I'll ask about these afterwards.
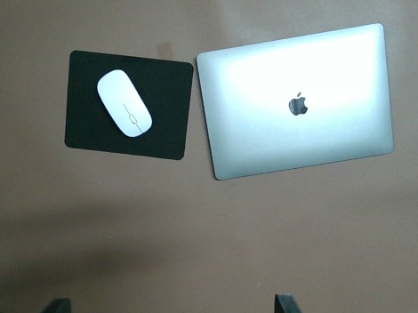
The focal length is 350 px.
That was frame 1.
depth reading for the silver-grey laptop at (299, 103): 578 millimetres
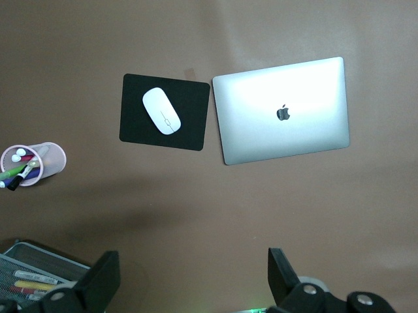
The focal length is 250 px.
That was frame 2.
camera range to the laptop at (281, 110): 596 millimetres
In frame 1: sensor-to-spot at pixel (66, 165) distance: 589 millimetres
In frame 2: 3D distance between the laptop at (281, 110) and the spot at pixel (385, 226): 400 millimetres
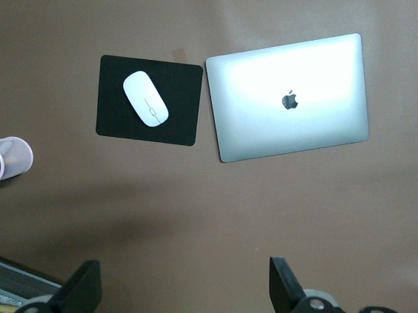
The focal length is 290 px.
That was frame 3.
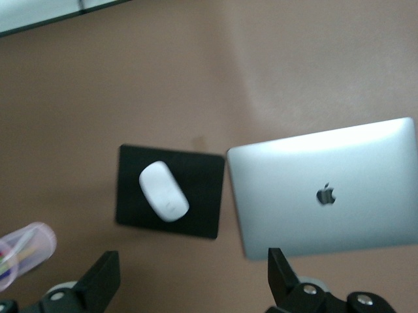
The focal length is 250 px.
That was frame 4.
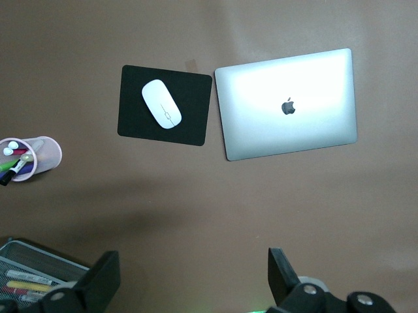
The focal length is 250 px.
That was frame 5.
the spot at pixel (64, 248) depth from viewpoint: 643 millimetres
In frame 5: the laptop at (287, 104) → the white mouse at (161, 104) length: 283 millimetres
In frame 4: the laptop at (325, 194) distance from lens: 433 millimetres
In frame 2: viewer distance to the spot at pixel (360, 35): 571 millimetres
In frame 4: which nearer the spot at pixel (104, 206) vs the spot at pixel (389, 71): the spot at pixel (389, 71)
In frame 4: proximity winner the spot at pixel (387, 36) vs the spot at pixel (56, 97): the spot at pixel (387, 36)
